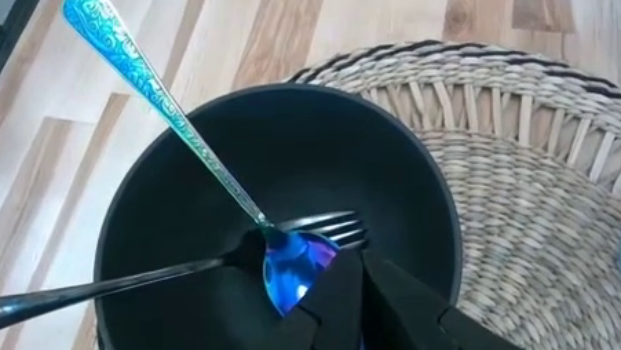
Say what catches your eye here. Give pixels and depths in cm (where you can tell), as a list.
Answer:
- dark fork (28, 302)
- iridescent blue spoon (174, 127): 20.7 cm

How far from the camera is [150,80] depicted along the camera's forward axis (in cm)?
20.6

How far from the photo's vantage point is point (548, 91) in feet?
0.899

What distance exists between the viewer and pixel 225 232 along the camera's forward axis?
0.236 m

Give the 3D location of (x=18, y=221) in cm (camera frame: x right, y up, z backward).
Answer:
(-19.3, -3.1, -29.4)

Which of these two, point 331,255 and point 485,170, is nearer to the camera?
point 331,255

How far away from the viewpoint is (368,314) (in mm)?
86

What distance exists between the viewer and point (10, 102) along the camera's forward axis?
0.336m

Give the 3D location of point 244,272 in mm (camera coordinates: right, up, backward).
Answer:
(-33, -49, -223)

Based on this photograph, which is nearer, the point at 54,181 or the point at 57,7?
the point at 54,181

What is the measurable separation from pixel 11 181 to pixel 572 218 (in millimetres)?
356

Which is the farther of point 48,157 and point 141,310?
point 48,157

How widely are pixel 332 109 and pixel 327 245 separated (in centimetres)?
6.5

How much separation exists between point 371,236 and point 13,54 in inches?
12.48

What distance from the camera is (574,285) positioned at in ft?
0.743

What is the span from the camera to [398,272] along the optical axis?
9.0 centimetres

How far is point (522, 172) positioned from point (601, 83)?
3.11 inches

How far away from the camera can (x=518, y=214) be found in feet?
0.806
